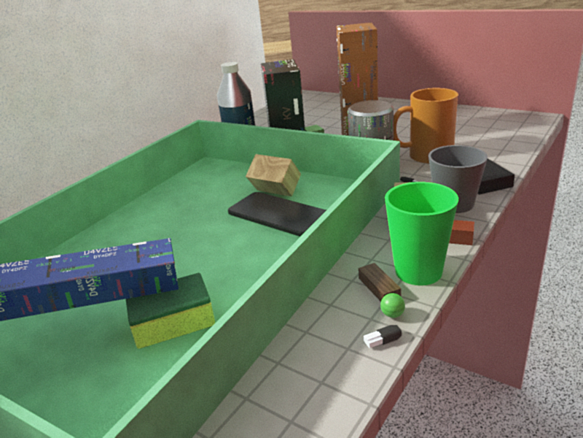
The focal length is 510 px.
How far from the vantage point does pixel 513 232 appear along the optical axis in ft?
3.925

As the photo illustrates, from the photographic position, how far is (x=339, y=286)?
60.3 cm

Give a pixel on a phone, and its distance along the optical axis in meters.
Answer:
(276, 212), 0.752 meters

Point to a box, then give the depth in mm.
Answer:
(283, 95), 886 mm

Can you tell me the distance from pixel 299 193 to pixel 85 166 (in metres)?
0.472

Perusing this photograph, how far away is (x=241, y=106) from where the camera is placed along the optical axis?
92.5 cm

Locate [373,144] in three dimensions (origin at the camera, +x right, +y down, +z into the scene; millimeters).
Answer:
(128, -116, 796)

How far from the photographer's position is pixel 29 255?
0.708 meters

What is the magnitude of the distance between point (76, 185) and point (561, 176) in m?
2.350

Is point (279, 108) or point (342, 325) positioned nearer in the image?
point (342, 325)

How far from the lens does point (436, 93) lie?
88.6 centimetres

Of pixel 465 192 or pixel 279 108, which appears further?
pixel 279 108

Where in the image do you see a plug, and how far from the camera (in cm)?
(383, 336), 50.7 cm

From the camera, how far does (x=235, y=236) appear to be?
28.39 inches

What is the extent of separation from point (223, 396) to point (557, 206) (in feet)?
7.002

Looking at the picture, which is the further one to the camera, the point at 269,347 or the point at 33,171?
the point at 33,171

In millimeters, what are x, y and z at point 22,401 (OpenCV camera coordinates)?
(-259, 175, 490)

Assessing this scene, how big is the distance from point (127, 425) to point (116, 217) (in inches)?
19.39

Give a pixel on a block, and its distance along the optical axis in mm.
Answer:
[377, 281], 579 mm

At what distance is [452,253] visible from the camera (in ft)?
2.097

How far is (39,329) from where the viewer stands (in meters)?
0.581
